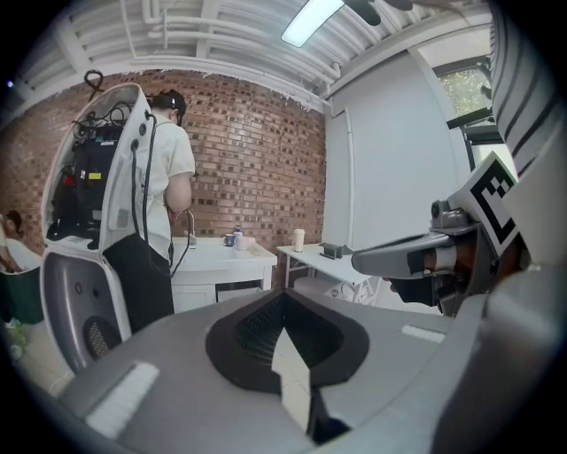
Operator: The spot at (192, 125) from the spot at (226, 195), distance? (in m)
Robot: About 0.679 meters.
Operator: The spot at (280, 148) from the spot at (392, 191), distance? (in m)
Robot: About 1.090 meters.
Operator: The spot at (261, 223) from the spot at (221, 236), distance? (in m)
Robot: About 0.379 meters.
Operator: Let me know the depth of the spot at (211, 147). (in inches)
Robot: About 36.7 inches.
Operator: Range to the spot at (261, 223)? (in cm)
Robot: About 122.3 centimeters.
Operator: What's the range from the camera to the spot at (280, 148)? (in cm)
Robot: About 122.6 centimeters.
